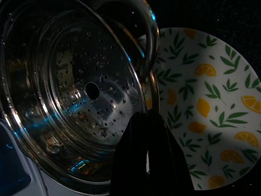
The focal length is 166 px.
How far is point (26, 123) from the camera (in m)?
0.199
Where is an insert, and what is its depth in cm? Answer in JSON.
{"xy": [78, 93], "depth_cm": 20.0}
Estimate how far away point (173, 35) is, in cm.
16.1
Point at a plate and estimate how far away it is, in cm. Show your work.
Location: (212, 110)
Edges: (200, 31), (224, 185)
Size in the image = sqrt((224 - 200)^2 + (185 - 31)^2) = 156 px
Actual size: about 15.1 cm
Distance from the camera = focal length * actual size / size in the image = 166 * 15.1 / 156 = 16.1 cm
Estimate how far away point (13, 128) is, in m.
0.191
